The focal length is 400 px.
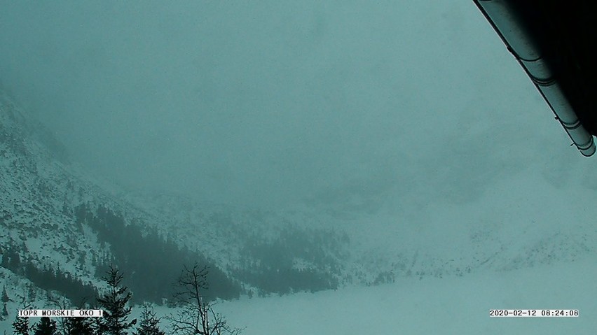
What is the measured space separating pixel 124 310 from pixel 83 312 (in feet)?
8.69

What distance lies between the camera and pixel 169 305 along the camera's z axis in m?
18.5

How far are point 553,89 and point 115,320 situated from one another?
1760 cm

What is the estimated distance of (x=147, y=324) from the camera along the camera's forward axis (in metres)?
18.2

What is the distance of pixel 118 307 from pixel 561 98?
1754 centimetres

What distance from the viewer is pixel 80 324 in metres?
15.4

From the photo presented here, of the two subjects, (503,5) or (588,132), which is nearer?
(503,5)

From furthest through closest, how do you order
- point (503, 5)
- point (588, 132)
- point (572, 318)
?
point (572, 318), point (588, 132), point (503, 5)

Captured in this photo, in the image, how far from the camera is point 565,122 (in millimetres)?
3707

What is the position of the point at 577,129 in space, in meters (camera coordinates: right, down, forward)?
(2.60, -0.36, 3.77)

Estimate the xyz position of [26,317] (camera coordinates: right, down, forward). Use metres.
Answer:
(-10.61, 5.87, 15.76)

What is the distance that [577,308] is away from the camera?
209 ft

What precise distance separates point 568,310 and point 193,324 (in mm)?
58507

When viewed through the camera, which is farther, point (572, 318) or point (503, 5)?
point (572, 318)

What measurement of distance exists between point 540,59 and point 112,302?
17.9 m

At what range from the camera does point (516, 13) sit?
2.26 metres

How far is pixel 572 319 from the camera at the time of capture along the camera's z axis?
2315 inches

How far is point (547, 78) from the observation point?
2.96m

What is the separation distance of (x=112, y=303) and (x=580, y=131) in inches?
686

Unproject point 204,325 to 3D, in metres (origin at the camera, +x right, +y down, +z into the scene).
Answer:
(-3.86, 6.49, 16.56)

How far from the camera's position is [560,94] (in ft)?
10.5

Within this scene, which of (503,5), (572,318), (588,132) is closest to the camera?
(503,5)
